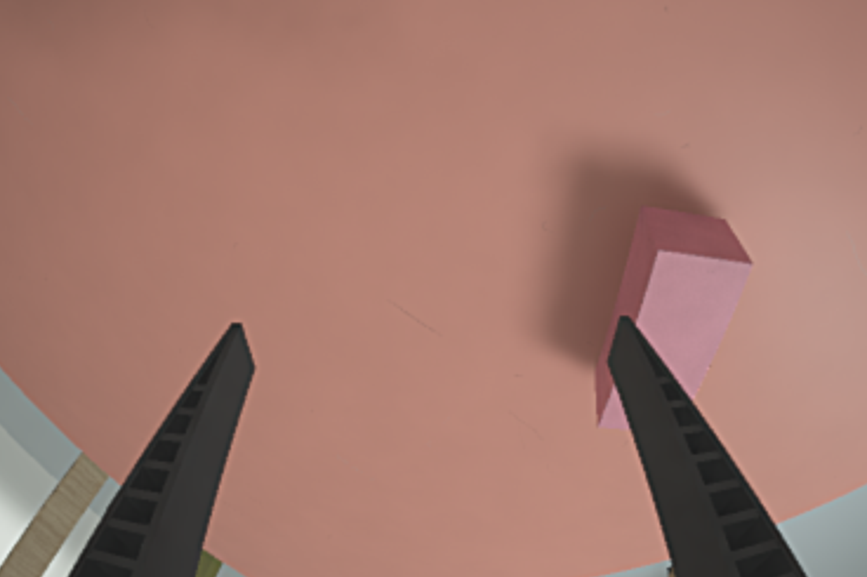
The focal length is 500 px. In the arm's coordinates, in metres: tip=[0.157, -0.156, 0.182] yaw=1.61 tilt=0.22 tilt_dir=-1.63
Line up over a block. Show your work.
Block: at (674, 297)
Where the gripper would land: (483, 174)
Offset right in the picture ≈ 0.088 m
Offset up in the picture ≈ -0.029 m
Picture right, in the arm's axes = (cos(yaw), sin(yaw)) = (cos(1.61), sin(1.61)) = (-0.039, 0.999)
Picture up, in the arm's axes = (-sin(yaw), cos(yaw)) = (-0.999, -0.039)
Move = offset right × picture right + offset up × picture up = 0.088 × (-0.039, 0.999) + (-0.029) × (-0.999, -0.039) = (0.026, 0.089) m
New position = tip + move = (0.157, -0.156) + (0.026, 0.089) = (0.183, -0.067) m
Distance to move = √(0.026² + 0.089²) = 0.093 m
Lined up already (within 0.02 m)? 0.093 ≥ 0.02, so no
